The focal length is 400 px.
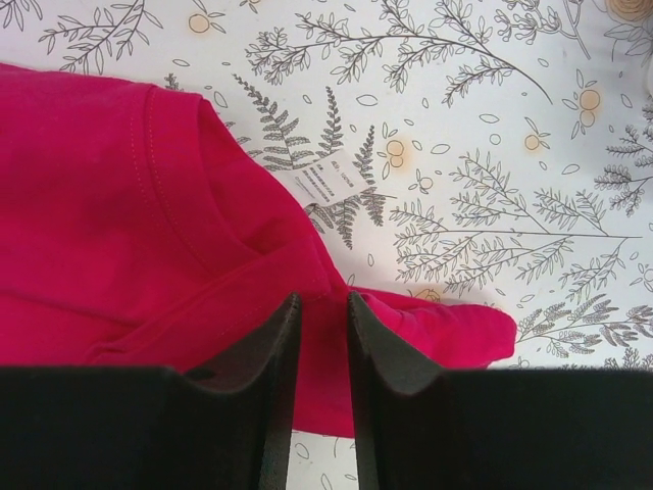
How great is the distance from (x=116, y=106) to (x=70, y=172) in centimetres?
3.2

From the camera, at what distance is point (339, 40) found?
0.618ft

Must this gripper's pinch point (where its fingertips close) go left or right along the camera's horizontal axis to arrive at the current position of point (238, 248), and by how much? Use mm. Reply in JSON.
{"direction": "left", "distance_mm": 37}

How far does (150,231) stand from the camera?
16.9 centimetres

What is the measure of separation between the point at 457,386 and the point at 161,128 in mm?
160

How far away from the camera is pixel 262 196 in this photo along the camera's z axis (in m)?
0.17

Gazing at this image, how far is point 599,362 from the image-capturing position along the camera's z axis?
242 millimetres

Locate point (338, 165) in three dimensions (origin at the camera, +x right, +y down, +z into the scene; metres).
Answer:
(0.006, -0.041, 0.196)

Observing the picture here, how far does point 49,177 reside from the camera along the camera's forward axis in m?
0.16

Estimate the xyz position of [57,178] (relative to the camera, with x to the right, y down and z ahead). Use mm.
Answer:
(-107, -28, 157)

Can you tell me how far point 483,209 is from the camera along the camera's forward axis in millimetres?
214

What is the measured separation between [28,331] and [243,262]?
0.316ft

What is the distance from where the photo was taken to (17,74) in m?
0.16

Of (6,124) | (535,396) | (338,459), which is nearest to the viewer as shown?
(535,396)

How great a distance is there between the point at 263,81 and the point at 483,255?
0.471 ft

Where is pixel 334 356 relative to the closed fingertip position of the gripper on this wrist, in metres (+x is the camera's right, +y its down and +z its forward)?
(0.004, 0.026, 0.020)

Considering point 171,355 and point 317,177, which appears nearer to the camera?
point 171,355

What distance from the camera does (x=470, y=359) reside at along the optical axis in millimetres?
201

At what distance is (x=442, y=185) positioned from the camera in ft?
0.68

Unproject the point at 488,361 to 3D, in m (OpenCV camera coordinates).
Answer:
(0.085, 0.059, 0.209)

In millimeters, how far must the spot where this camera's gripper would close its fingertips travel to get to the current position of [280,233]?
41

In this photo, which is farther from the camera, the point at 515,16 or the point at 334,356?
the point at 515,16

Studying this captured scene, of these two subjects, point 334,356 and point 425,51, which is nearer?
point 334,356

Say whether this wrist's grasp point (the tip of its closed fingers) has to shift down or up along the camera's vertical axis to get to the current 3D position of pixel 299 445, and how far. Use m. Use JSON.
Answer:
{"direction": "down", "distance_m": 0.084}

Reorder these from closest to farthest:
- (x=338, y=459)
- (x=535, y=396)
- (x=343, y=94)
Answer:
(x=535, y=396)
(x=343, y=94)
(x=338, y=459)

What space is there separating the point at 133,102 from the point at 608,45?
0.24 meters

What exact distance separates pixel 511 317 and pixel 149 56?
0.22m
